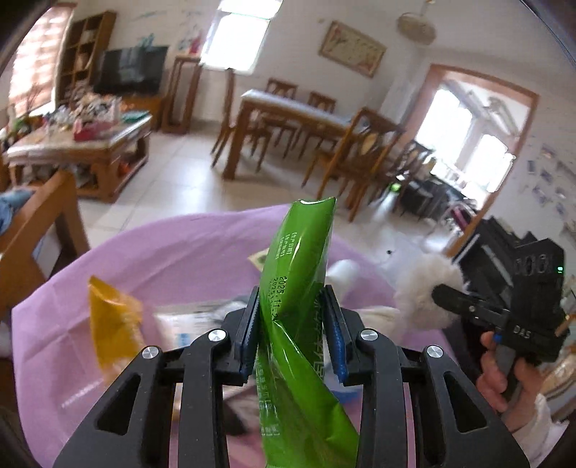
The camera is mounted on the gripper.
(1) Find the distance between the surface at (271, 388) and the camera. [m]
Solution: 0.08 meters
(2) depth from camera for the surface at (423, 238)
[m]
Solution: 2.29 meters
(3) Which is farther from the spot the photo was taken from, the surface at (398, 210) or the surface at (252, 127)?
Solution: the surface at (398, 210)
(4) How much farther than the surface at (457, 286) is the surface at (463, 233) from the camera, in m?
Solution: 1.58 meters
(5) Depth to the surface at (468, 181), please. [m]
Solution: 2.99 meters
